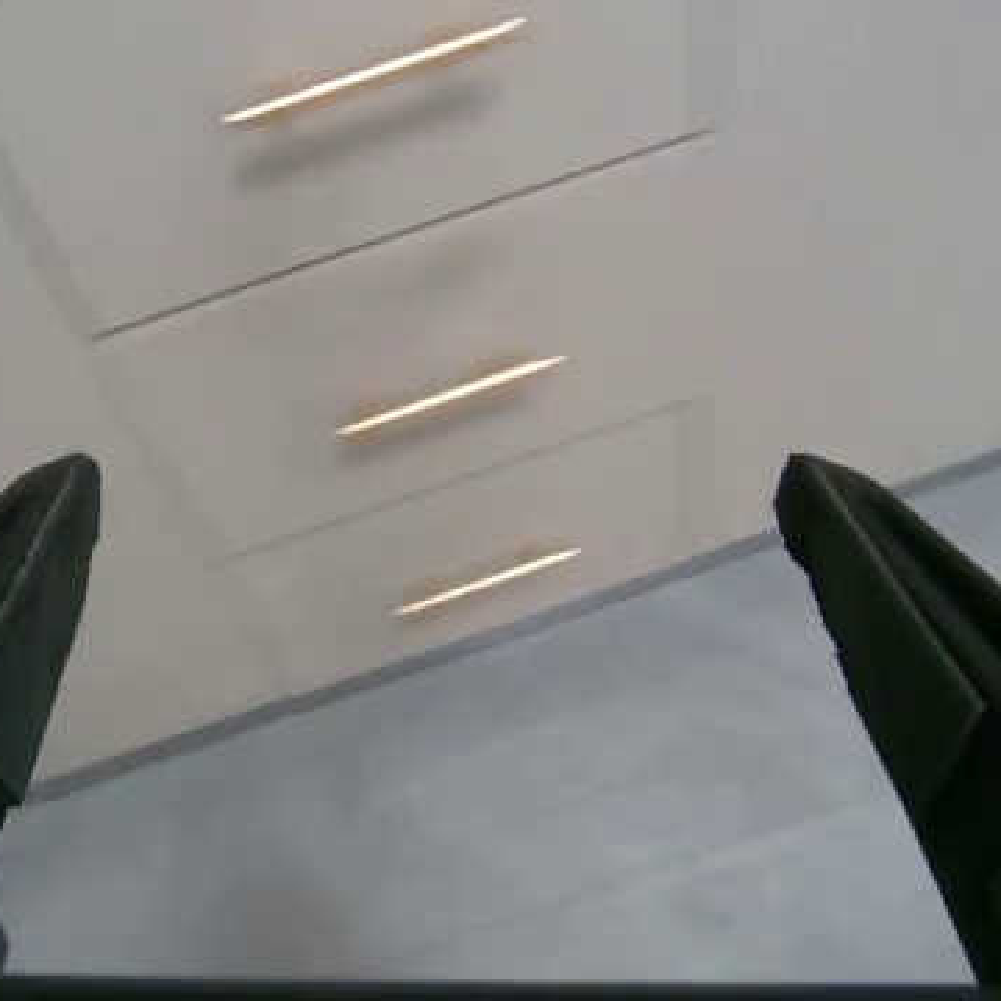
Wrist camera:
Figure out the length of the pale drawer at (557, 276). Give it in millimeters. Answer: 409
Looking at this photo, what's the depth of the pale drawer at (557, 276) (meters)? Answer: 0.618
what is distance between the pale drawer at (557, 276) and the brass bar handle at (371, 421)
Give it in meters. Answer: 0.164
